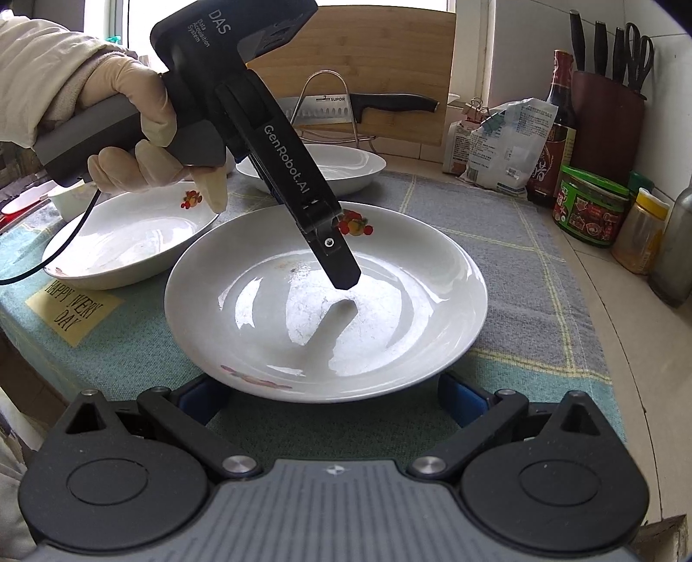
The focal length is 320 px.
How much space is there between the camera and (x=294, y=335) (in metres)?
0.17

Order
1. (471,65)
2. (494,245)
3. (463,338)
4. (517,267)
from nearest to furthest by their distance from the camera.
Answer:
(463,338) → (517,267) → (494,245) → (471,65)

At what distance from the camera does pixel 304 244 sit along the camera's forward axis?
235mm

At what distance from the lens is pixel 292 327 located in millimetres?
175

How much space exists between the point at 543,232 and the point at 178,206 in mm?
398

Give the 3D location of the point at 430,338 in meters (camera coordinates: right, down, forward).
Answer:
(0.049, 0.022, 0.158)

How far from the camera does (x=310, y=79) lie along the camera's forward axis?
1.382ft

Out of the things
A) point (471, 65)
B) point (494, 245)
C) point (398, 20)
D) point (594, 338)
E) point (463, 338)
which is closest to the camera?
point (463, 338)

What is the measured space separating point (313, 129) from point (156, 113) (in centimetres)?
39.1

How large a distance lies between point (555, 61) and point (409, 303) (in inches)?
16.88

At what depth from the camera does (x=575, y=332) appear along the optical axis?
7.02 inches

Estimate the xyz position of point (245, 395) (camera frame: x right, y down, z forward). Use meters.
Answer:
(-0.042, 0.048, 0.142)

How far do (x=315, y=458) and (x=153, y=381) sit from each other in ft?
0.30

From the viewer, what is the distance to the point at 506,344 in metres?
0.17

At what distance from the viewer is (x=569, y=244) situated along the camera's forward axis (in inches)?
11.66

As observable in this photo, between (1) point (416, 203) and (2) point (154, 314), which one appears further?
(1) point (416, 203)

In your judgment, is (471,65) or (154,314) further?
(471,65)

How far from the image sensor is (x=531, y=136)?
336mm

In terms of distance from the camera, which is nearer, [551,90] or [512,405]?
[512,405]

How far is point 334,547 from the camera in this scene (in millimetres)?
35

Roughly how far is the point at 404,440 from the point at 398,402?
0.065 feet

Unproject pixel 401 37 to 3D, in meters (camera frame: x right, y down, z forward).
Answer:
(0.105, -0.403, 0.378)

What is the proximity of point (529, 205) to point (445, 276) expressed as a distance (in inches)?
11.32
